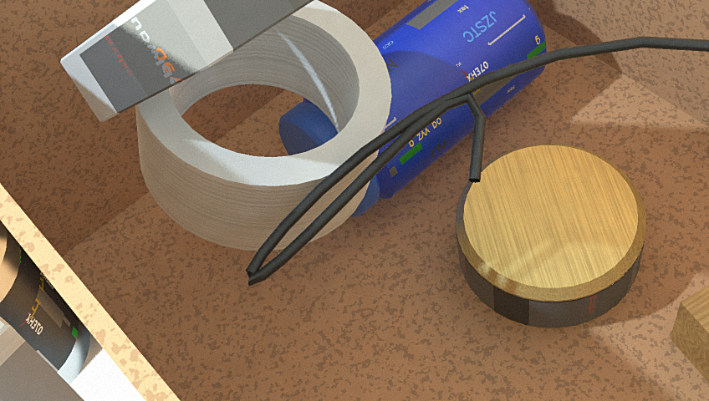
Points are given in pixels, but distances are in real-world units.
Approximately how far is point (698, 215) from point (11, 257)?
12.39 inches

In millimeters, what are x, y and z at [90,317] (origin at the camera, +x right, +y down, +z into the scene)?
(-60, 26, 212)

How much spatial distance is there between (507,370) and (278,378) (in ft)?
0.34

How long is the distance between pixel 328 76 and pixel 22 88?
135 mm

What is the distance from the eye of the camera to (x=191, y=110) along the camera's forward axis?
1.622 ft

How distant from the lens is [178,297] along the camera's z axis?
18.44 inches

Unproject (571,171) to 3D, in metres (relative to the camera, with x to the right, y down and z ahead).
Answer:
(0.100, -0.013, 0.434)

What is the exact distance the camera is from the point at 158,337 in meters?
0.46

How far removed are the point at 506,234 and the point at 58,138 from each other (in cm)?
21.4

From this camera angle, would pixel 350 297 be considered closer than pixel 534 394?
No

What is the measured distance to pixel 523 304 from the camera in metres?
0.41

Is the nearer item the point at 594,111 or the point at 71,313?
the point at 71,313

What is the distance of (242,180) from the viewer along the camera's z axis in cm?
34.6

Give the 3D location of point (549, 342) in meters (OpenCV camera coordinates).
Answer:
(0.088, 0.065, 0.426)

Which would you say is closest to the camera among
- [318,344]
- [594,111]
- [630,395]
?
[630,395]

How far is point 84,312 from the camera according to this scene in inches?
8.40

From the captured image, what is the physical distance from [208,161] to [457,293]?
0.506ft

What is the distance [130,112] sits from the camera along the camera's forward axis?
466 millimetres

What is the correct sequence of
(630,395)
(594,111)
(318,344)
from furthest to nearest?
(594,111)
(318,344)
(630,395)

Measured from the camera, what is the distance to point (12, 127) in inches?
16.66

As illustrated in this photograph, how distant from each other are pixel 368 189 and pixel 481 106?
0.07 meters

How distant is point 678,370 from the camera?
1.344ft
